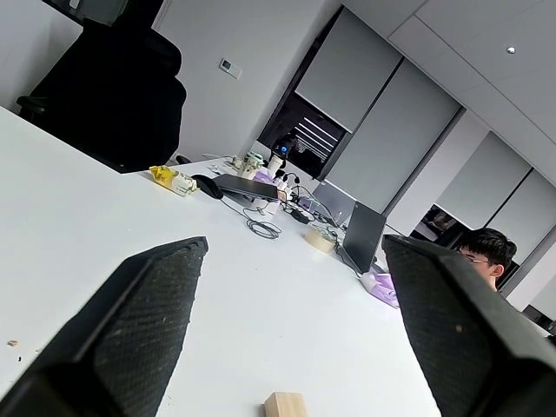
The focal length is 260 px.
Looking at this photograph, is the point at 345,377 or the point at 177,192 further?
the point at 177,192

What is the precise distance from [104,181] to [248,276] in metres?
0.29

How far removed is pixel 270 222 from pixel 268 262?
32.6 centimetres

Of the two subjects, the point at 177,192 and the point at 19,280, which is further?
the point at 177,192

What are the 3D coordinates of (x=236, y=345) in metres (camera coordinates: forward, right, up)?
(0.293, -0.057, -0.133)

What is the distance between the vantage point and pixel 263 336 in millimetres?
333

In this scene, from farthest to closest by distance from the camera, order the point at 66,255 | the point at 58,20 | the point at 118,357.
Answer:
the point at 58,20 → the point at 66,255 → the point at 118,357

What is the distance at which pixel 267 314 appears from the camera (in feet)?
1.25

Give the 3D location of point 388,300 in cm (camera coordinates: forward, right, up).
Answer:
(80.5, 30.8, -22.8)

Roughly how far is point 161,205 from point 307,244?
1.724 feet

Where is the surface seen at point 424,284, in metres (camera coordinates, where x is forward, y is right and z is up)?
(0.071, 0.037, -0.016)

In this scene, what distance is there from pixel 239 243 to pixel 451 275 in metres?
0.52

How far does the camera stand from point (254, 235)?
25.97 inches

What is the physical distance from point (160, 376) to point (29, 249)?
272 mm

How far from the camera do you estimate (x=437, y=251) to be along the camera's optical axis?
7.2 centimetres

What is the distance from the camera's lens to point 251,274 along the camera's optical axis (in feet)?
1.53

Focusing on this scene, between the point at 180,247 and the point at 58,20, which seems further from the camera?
the point at 58,20

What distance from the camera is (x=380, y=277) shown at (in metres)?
0.83

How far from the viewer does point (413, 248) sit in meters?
0.08

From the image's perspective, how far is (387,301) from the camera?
2.653 ft

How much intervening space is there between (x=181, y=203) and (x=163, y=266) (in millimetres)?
538

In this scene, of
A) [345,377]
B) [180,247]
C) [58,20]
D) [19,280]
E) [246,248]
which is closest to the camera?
[180,247]

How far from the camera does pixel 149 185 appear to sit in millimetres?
555
